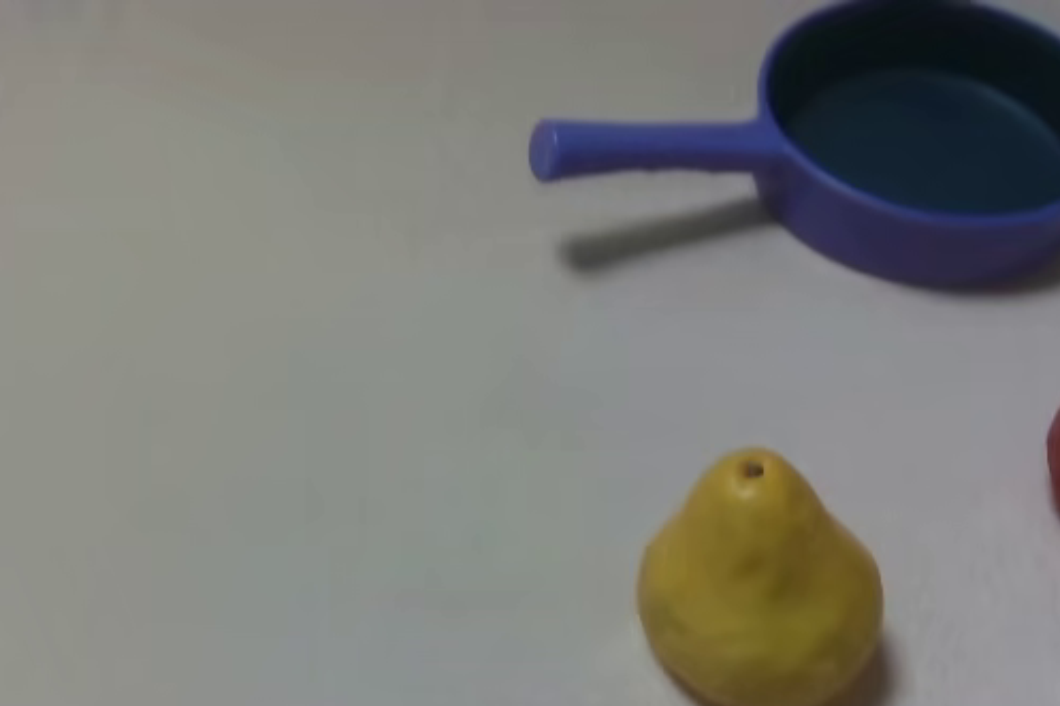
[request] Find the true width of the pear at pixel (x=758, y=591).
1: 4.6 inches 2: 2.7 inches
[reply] 2: 2.7 inches
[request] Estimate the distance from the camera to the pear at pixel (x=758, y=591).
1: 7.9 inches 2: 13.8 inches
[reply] 2: 13.8 inches
